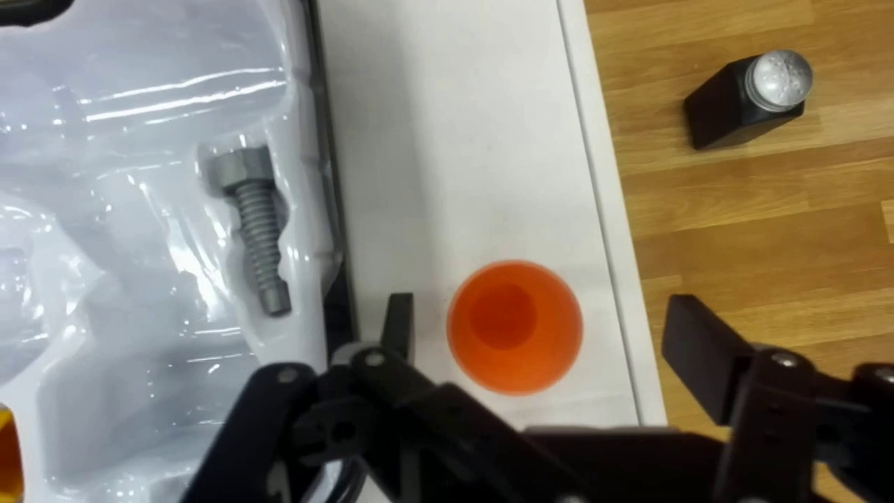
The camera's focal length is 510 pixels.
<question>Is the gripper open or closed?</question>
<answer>The gripper is open.</answer>
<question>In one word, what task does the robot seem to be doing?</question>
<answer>Grasping</answer>
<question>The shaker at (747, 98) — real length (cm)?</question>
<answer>7</answer>
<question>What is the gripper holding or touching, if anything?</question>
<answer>Nothing that can be seen</answer>
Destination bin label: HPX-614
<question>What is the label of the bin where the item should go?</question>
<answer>HPX-614</answer>
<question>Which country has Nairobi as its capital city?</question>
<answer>Kenya</answer>
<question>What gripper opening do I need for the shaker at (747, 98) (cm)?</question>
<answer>4</answer>
